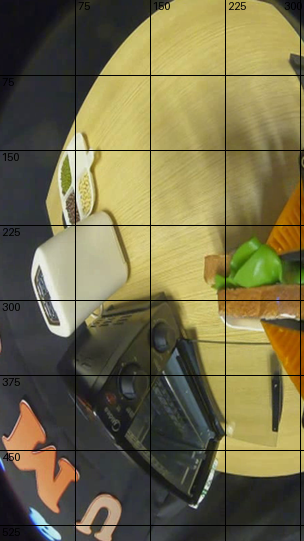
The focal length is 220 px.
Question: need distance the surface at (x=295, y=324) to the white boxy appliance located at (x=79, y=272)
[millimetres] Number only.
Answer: 258

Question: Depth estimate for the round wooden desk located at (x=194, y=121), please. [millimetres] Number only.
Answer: 184

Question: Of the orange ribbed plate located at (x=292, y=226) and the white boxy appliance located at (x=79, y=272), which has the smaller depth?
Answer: orange ribbed plate

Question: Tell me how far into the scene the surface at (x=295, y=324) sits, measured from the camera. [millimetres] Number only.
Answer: 82

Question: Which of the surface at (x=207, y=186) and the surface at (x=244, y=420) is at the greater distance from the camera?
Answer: surface at (x=244, y=420)

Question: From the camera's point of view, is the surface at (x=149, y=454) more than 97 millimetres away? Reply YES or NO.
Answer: YES.

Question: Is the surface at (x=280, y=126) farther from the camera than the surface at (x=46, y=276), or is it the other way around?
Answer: surface at (x=46, y=276)

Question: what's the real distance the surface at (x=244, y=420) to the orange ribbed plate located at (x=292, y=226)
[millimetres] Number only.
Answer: 449

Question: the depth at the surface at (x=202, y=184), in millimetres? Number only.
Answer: 210

